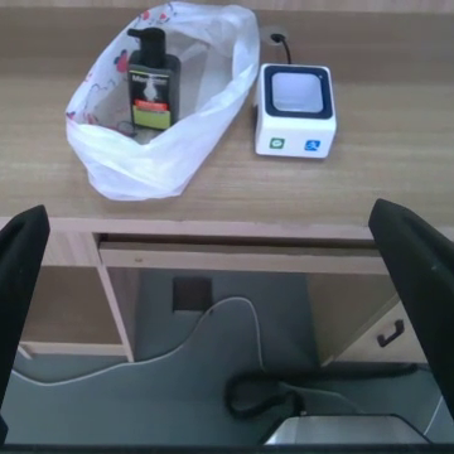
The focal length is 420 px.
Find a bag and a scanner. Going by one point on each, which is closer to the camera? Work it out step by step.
Bag: pixel (144, 164), depth ≈ 44.1 cm
Scanner: pixel (295, 109), depth ≈ 49.9 cm
Depths: 44.1 < 49.9
Closer to the camera: bag
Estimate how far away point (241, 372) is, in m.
1.053
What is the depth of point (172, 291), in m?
1.174
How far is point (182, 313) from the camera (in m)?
1.139
